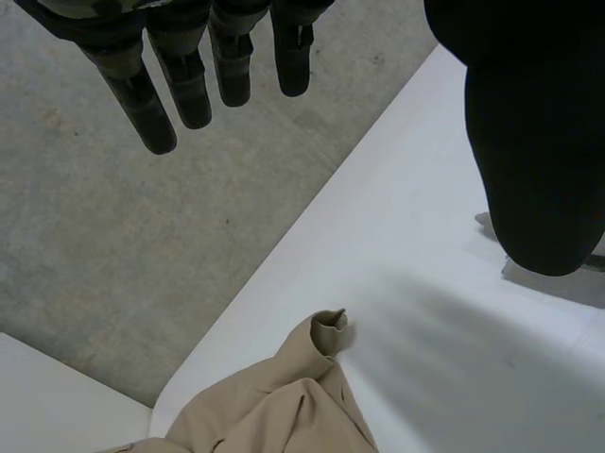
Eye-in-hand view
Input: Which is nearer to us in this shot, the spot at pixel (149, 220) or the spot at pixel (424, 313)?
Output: The spot at pixel (424, 313) sits closer.
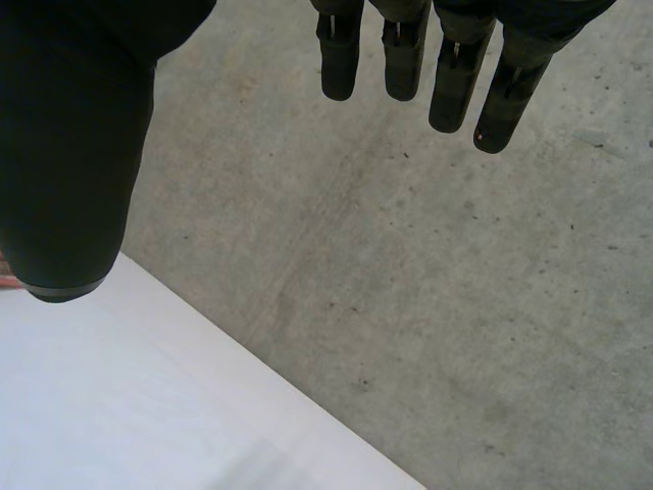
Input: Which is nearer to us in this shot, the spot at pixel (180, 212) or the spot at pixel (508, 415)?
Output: The spot at pixel (508, 415) sits closer.
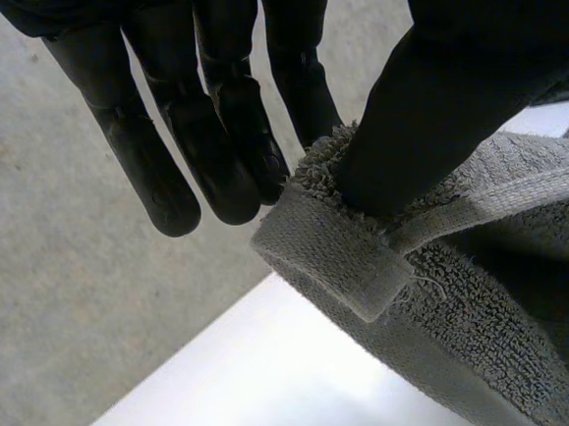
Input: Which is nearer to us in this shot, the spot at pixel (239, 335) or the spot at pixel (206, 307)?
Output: The spot at pixel (239, 335) sits closer.
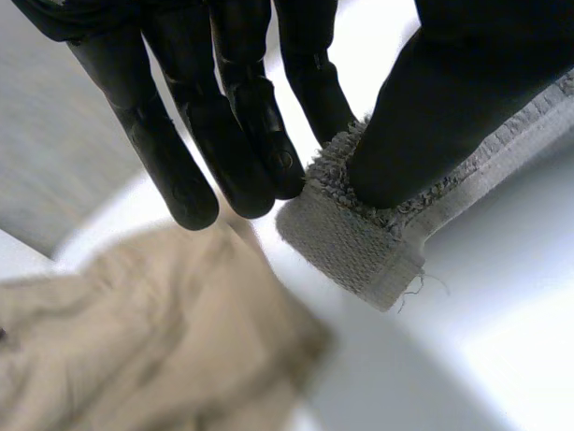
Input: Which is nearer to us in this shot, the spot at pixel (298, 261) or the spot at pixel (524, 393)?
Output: The spot at pixel (524, 393) sits closer.
